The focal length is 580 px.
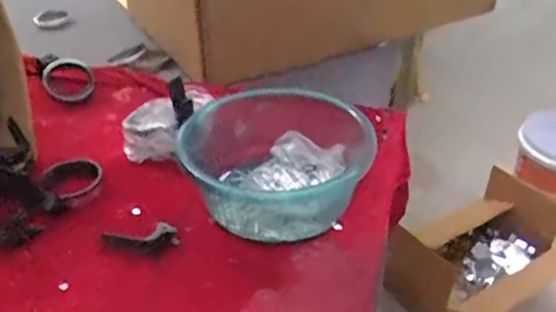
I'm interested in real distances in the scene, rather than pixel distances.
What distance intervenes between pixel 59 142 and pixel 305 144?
0.331m

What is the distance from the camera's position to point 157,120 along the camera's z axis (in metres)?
0.695

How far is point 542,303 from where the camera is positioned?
116.3cm

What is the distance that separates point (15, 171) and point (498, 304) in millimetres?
950

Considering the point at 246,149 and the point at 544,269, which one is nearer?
the point at 246,149

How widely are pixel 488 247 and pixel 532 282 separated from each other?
0.377 feet

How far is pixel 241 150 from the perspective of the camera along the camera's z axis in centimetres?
69.9

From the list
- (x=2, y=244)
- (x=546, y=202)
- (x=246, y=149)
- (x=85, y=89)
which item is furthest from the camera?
(x=546, y=202)

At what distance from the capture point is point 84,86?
82.2 centimetres

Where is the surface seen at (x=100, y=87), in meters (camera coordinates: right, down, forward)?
(-0.256, -0.099, 0.839)

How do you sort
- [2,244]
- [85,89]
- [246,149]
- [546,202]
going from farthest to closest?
[546,202]
[85,89]
[246,149]
[2,244]

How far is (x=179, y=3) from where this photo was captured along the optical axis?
0.823 metres

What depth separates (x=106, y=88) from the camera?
83.7 cm

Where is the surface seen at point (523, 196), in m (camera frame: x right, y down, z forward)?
(0.484, 0.079, 1.150)

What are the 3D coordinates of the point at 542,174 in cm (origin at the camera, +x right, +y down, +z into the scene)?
(51.9, 3.7, 114.7)

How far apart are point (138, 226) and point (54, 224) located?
91mm

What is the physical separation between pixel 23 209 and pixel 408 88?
1011 mm

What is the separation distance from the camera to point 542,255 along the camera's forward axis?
47.46 inches

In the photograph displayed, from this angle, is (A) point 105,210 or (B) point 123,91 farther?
(B) point 123,91

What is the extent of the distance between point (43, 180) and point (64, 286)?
0.149 metres

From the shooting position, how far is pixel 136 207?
65.2 cm

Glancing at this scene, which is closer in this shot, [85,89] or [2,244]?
[2,244]

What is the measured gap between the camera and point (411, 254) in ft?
3.694
